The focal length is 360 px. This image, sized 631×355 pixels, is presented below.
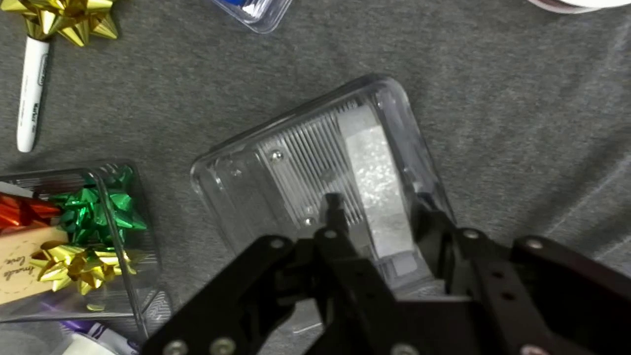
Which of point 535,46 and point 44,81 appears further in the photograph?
point 44,81

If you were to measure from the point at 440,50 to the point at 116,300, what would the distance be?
301mm

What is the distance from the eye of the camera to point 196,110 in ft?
0.866

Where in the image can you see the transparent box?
[243, 194]

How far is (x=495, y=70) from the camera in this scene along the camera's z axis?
0.239 metres

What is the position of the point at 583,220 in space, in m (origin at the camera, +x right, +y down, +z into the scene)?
(0.194, 0.030, 0.261)

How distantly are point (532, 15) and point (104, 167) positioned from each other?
12.48 inches

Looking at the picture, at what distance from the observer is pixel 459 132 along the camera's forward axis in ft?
0.827

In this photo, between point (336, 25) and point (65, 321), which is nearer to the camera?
point (336, 25)

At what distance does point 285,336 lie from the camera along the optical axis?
1.021 ft

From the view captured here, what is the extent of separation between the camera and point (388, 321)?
0.253 ft

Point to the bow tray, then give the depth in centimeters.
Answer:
(146, 268), 28.7 centimeters

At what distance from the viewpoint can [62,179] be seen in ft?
0.887

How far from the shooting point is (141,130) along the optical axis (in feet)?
0.891

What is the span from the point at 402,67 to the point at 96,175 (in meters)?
0.209

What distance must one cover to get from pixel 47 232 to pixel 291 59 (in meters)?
0.210

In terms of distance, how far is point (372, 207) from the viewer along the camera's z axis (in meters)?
0.170

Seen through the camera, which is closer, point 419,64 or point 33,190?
point 419,64

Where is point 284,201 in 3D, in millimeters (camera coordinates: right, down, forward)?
(-15, 11, 178)
